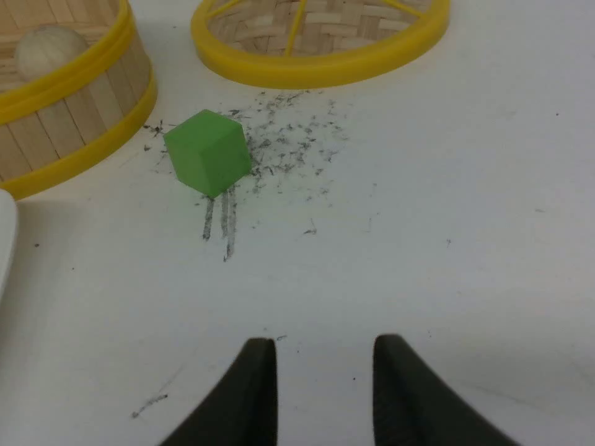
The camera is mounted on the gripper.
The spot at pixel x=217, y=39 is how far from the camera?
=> 44.5 centimetres
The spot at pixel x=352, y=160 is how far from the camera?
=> 34.3 centimetres
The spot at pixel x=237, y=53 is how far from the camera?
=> 42.6 centimetres
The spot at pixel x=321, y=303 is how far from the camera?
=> 26.5 centimetres
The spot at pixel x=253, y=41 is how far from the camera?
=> 43.1 centimetres
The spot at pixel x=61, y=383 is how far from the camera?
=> 25.0 centimetres
